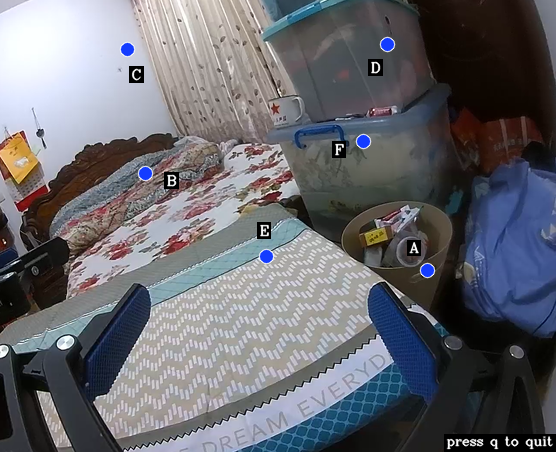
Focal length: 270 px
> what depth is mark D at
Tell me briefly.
Roughly 45.9 centimetres from the viewpoint.
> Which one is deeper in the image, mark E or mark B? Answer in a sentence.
Mark B is more distant.
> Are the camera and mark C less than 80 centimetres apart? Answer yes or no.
No
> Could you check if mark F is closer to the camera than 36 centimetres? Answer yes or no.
No
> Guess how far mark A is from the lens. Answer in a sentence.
The camera is 37.7 centimetres from mark A.
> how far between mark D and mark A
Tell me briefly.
Looks like 47.9 centimetres.
